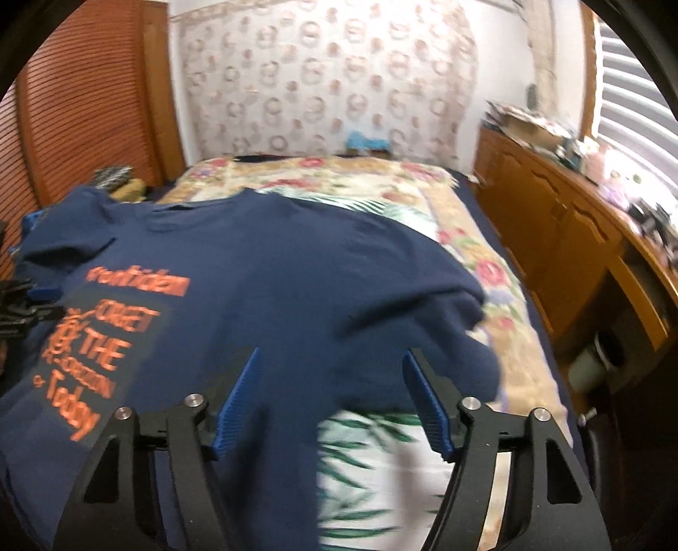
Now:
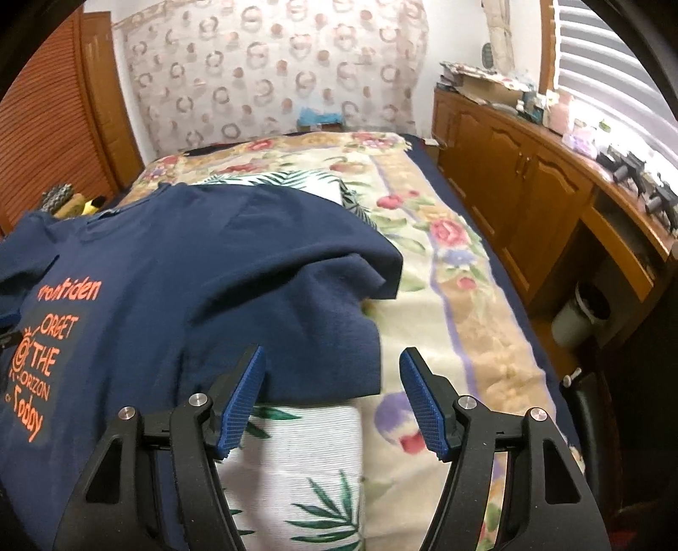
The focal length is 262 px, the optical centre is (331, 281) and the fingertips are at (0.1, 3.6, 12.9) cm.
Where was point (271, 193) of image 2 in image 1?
[380, 225]
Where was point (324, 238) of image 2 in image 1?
[437, 274]
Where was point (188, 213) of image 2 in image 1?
[290, 226]
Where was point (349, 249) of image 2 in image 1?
[461, 286]
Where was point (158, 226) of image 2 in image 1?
[257, 233]
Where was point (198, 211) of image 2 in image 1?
[301, 226]
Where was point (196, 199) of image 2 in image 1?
[296, 214]
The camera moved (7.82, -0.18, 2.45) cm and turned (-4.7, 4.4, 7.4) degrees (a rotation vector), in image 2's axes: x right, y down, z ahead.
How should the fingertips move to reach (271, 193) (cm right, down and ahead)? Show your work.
Same point in image 1: (380, 225)
Lens distortion: small
With the camera's turn undone = (380, 225) rotated by (4.7, -4.4, -7.4) degrees = (351, 198)
Disparity in x = 351 - 271 = 80 px
Pixels from centre = 351 - 331 = 20 px
Depth = (focal length * move right - pixels from centre * move ahead) / disparity = (262 * 7.82 - 20 * 2.45) / 80 = (2048.84 - 49) / 80 = 1999.84 / 80 = 25.0 cm
Right of the camera: about -6.0 cm
Down from the camera: about -8.8 cm
From the fingertips = (right, down, depth) - fingertips = (-6.0, -8.8, 25.0) - (0.1, 3.6, 12.9) = (-6.1, -12.4, 12.1) cm
If I closed now, would that point be between the fingertips? no
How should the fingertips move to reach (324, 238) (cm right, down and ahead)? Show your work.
Same point in image 1: (437, 274)
Lens distortion: too large to triangulate
Estimated depth: about 19.2 cm
Right of the camera = (x - centre x) * depth / focal length = (324 - 331) * 19.2 / 262 = -0.5 cm
Down from the camera = (y - centre y) * depth / focal length = (238 - 281) * 19.2 / 262 = -3.2 cm
From the fingertips = (right, down, depth) - fingertips = (-0.5, -3.2, 19.2) - (0.1, 3.6, 12.9) = (-0.6, -6.8, 6.3) cm
If I closed now, would that point be between the fingertips? no
